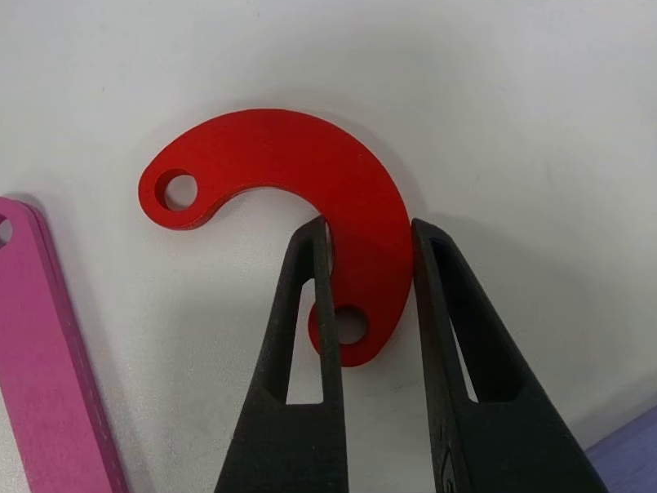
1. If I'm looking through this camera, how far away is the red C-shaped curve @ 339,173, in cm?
11.7cm.
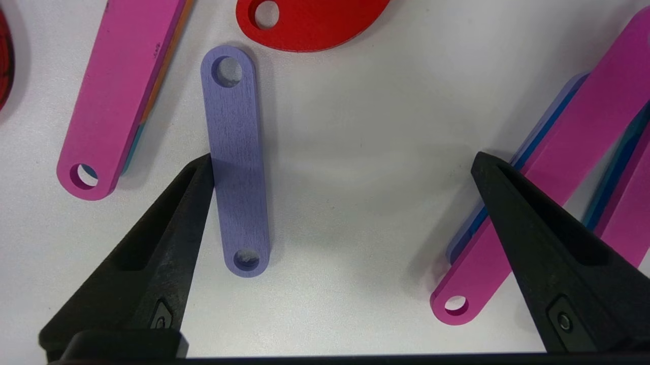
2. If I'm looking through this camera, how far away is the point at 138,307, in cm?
6.5cm.
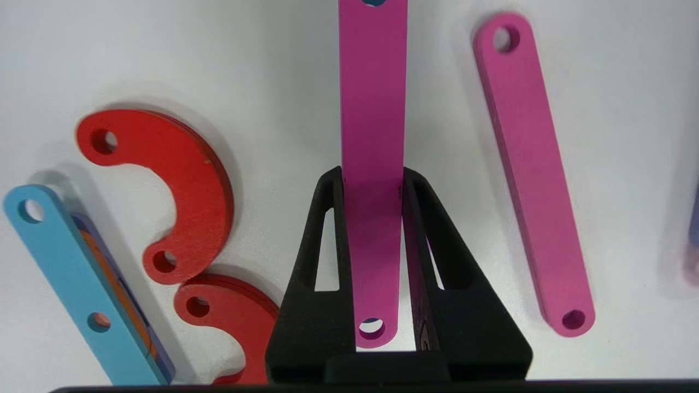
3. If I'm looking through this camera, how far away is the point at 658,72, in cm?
12.3cm.
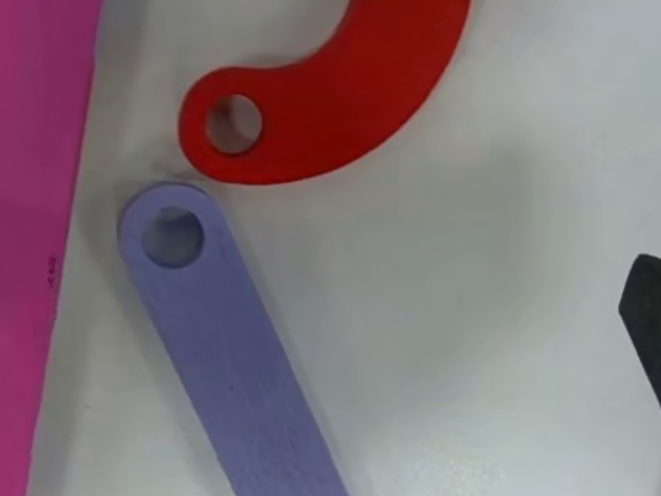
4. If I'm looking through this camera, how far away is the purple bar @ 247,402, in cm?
15.2cm.
